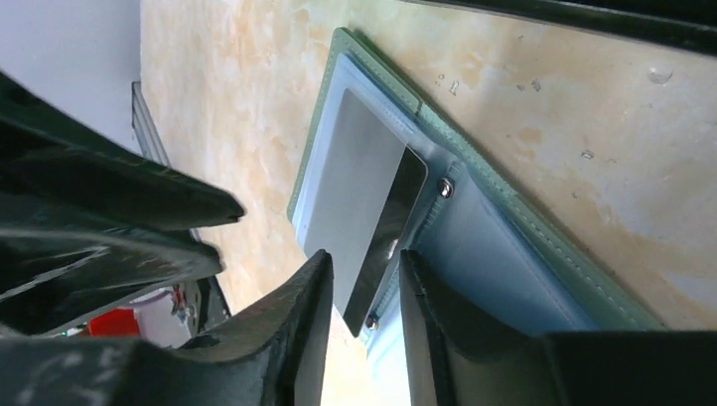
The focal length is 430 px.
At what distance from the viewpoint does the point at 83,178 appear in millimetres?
157

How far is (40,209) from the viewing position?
5.27 inches

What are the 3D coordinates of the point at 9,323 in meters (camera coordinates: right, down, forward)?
(-0.122, 0.042, 0.156)

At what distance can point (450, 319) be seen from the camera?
0.085 meters

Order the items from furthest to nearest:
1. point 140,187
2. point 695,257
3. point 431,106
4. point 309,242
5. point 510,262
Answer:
point 309,242 → point 140,187 → point 431,106 → point 510,262 → point 695,257

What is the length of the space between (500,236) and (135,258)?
11.6 cm

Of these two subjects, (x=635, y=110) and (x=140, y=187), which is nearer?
(x=635, y=110)

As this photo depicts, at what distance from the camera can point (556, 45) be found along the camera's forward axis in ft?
0.329

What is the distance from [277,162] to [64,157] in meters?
0.110

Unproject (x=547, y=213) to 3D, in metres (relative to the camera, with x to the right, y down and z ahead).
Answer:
(0.049, 0.003, 0.108)

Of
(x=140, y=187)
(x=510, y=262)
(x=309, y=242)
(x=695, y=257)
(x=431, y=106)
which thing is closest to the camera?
(x=695, y=257)

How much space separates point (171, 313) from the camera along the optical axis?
0.557m

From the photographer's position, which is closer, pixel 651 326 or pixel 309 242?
pixel 651 326

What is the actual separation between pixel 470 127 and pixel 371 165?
0.132 ft

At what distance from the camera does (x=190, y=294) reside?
43.3 centimetres

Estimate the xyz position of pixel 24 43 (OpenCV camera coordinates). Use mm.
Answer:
(-421, -202, 555)

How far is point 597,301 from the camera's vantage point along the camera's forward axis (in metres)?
0.099

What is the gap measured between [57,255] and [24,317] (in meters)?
0.033

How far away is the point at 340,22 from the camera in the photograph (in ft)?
0.582

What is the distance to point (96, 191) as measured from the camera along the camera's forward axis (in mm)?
162

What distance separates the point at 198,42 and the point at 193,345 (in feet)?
1.095

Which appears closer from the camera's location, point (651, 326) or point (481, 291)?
point (651, 326)

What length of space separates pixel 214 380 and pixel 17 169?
6.18 inches
